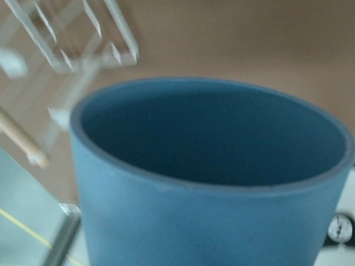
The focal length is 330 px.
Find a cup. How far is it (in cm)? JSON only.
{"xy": [205, 206], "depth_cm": 6.7}
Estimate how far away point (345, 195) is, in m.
0.545
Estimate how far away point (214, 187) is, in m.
0.067
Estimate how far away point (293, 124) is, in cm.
12.4
